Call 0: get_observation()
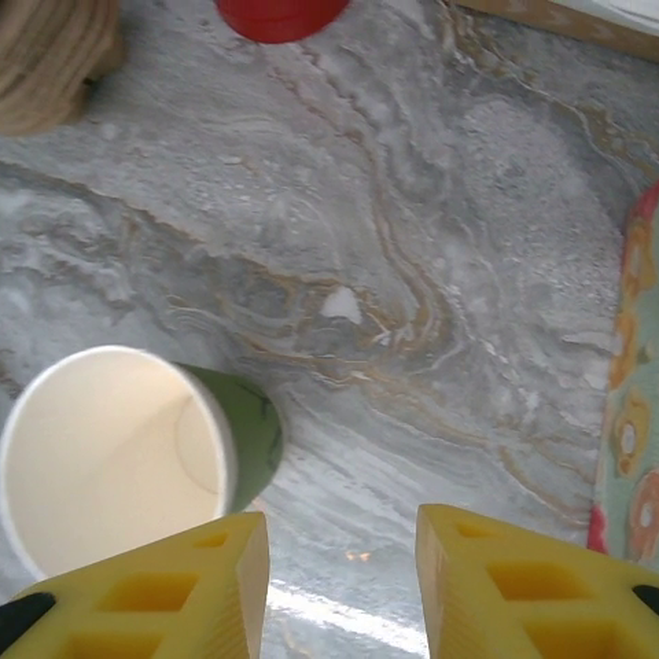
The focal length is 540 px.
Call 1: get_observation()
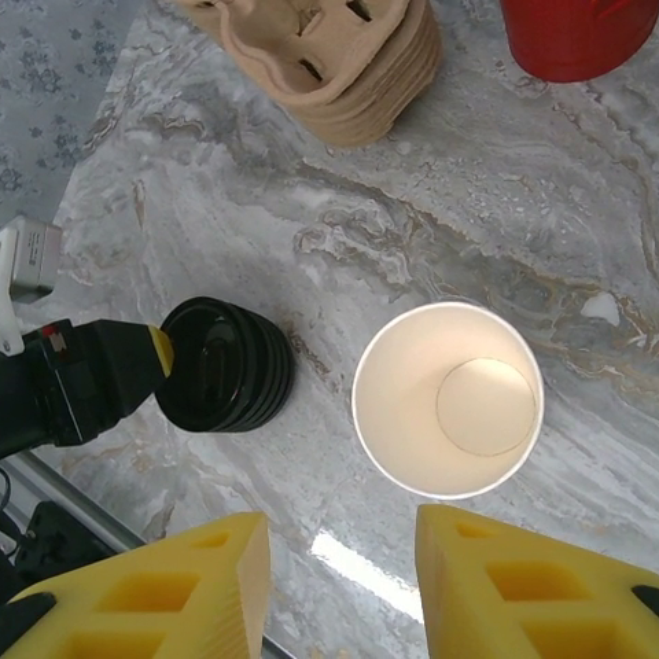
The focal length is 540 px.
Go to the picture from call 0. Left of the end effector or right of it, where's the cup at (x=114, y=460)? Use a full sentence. The side of the gripper that the cup at (x=114, y=460) is on is the left.
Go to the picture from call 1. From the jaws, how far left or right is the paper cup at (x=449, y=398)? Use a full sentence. The TCP must translate sideways to align with the paper cup at (x=449, y=398), by 7.3 cm right.
